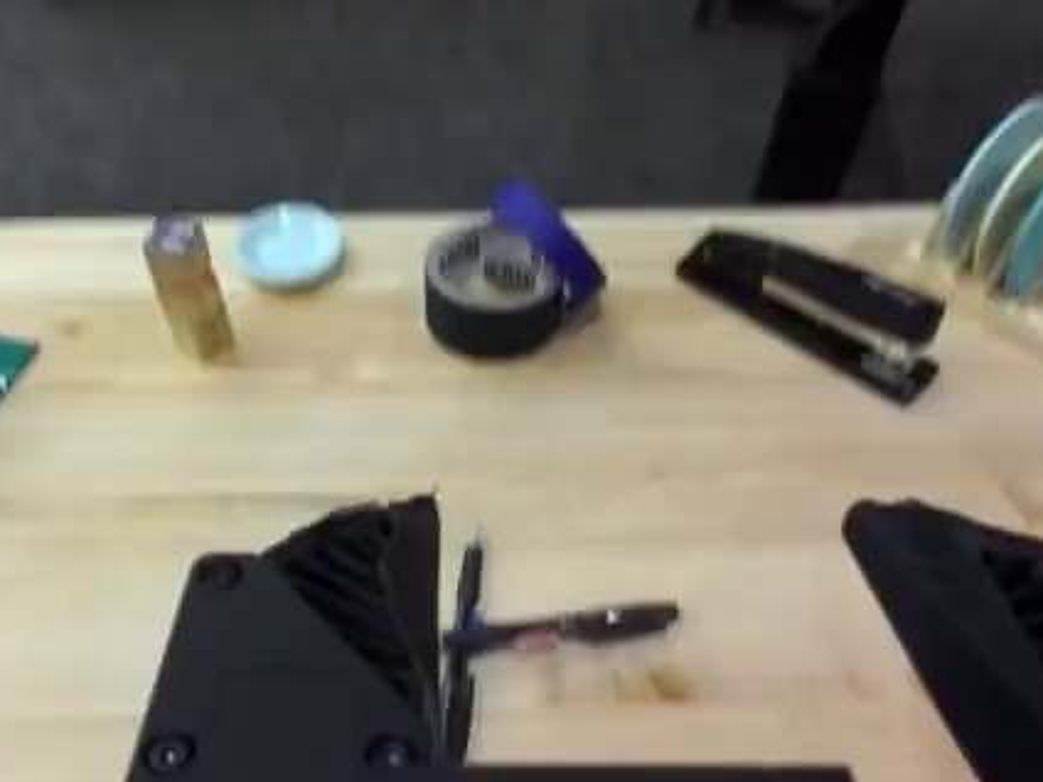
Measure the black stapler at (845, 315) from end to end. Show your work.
Real span ≈ 17.2 cm
Endpoints: (700, 243), (933, 359)
Span in the image = √((933 - 700)² + (359 - 243)²) = 260 px
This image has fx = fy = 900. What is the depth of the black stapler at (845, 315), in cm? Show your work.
Depth = focal length · real span / span in the image = 900 · 17.2 / 260 = 59.5 cm
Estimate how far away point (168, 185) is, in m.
2.284
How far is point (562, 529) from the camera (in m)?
0.512
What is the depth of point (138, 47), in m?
2.728
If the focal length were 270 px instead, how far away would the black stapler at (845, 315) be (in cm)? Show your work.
Depth = focal length · real span / span in the image = 270 · 17.2 / 260 = 17.9 cm
